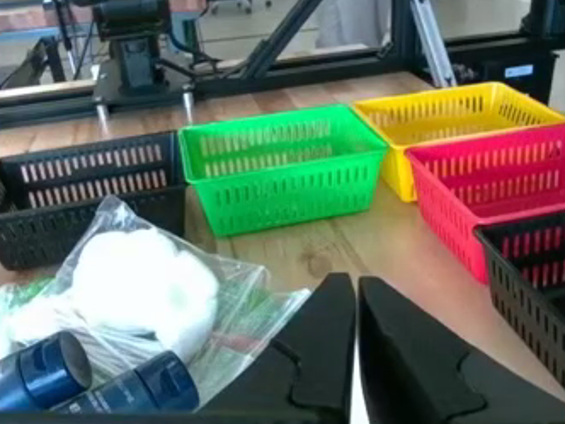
With 22 centimetres more along my pointing direction, would I still be short of the green basket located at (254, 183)?

yes

Estimate how far the green basket sits to the left or right of the gripper tips. Tell me briefly.

5 centimetres left, roughly.

